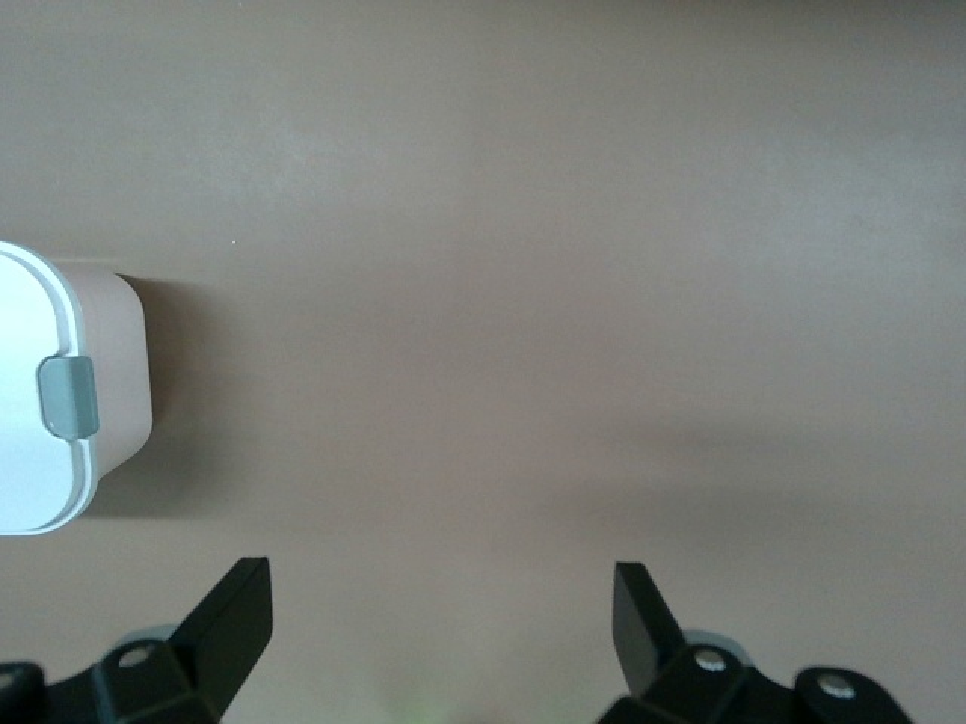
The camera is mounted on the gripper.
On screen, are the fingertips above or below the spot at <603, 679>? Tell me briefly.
In the shot, the fingertips are above the spot at <603, 679>.

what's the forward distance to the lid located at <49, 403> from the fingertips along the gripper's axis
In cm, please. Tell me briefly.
Looks like 27.9 centimeters.

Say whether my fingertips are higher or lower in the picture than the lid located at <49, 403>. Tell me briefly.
The fingertips are lower in the picture.

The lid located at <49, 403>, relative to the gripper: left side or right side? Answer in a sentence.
That's left.

